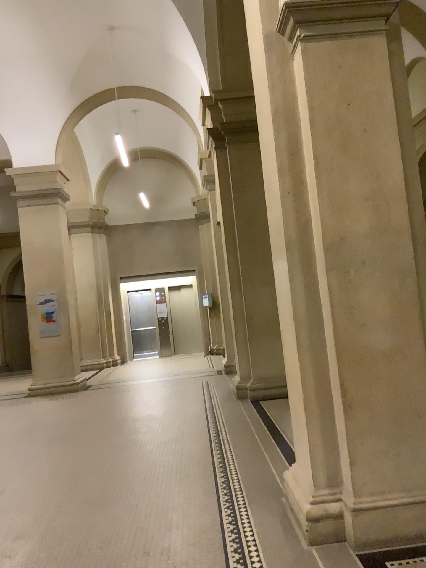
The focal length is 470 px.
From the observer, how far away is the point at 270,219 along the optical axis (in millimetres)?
3117

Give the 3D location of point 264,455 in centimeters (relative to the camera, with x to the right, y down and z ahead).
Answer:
(49, 168, 447)

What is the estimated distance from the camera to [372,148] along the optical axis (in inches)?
113

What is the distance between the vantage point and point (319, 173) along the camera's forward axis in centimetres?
284

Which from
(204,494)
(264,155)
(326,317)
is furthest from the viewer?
(204,494)

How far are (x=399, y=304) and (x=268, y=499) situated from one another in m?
1.77

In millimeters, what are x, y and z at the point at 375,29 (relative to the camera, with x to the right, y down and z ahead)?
(1001, -1529, 2900)

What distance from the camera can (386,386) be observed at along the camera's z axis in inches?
109

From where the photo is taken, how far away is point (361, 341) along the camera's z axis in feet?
9.14

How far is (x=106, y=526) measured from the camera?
10.9 ft

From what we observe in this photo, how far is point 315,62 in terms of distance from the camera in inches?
114

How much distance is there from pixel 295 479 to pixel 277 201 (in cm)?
187

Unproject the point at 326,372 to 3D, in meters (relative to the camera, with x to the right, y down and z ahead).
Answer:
(0.70, 0.58, 2.91)

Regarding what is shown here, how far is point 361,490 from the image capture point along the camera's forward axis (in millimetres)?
2746

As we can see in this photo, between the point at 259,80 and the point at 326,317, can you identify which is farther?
the point at 259,80

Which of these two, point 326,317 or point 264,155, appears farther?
point 264,155

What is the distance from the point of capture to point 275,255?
3.13m

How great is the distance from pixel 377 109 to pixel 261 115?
76 centimetres

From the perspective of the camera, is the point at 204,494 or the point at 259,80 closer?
the point at 259,80

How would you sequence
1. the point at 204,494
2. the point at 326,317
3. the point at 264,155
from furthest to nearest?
the point at 204,494 → the point at 264,155 → the point at 326,317

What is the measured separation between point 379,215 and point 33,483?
372 centimetres

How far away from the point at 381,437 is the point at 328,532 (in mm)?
651

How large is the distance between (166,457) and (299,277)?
8.67 ft
